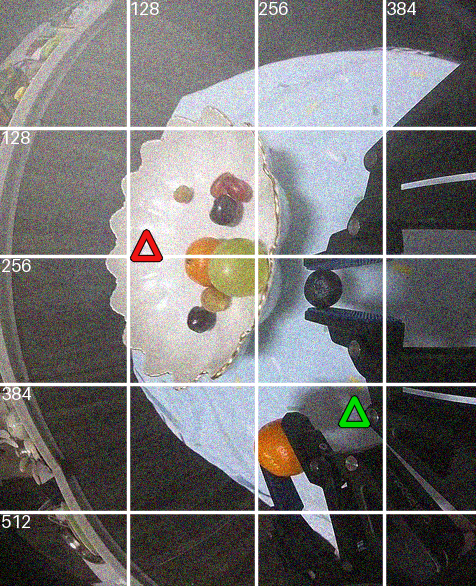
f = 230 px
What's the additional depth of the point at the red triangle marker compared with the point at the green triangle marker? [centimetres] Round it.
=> 14
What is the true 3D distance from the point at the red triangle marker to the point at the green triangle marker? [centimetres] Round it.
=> 32
